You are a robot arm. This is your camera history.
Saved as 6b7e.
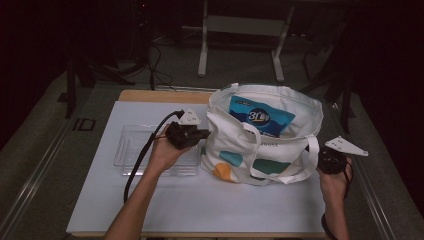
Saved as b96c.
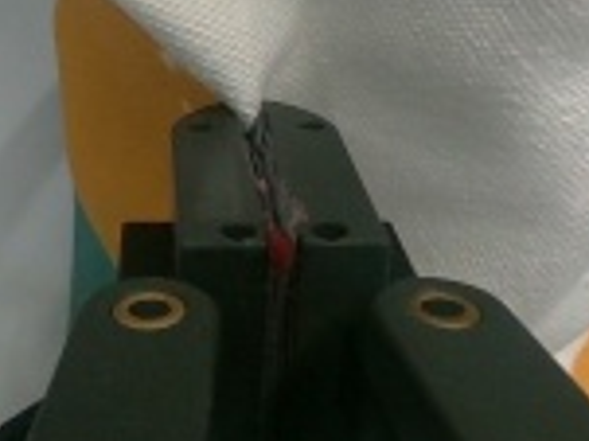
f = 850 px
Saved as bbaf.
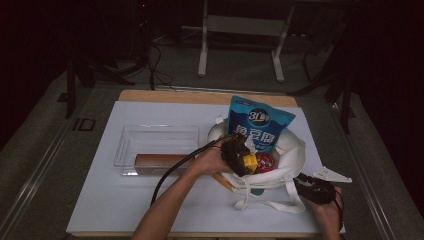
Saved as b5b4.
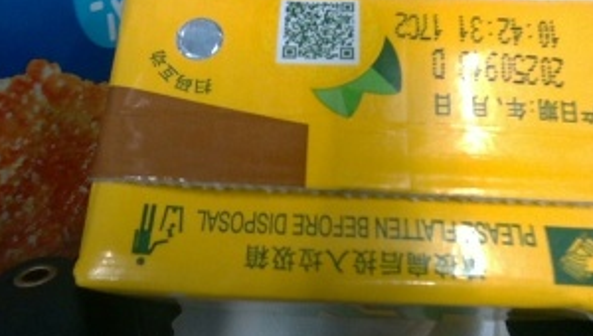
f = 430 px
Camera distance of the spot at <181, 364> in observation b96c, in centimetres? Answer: 6.7 centimetres
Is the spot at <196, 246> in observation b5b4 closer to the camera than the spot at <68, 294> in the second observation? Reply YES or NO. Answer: YES
